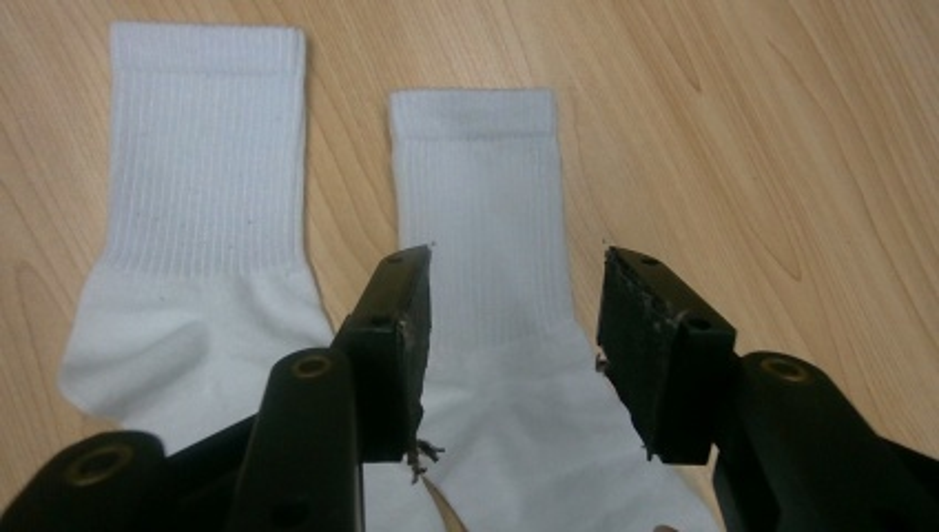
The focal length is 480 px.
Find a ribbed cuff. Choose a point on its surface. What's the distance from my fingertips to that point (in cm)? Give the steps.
Where the fingertips would meet: at (506, 302), depth ≈ 11.2 cm
Ribbed cuff: at (448, 114), depth ≈ 19.9 cm
Ahead = object depth − fingertip depth = 19.9 − 11.2 = 8.7 cm
Right of the fingertips ≈ -1.7 cm
Down from the fingertips ≈ -7.1 cm
Straight-line distance = √(ahead² + right² + down²) = √(8.7² + (-1.7)² + (-7.1)²) = 11.4 cm
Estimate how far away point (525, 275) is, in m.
0.200
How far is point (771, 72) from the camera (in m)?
0.228
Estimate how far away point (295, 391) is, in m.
0.066
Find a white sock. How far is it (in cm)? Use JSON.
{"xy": [543, 468], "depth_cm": 19.4}
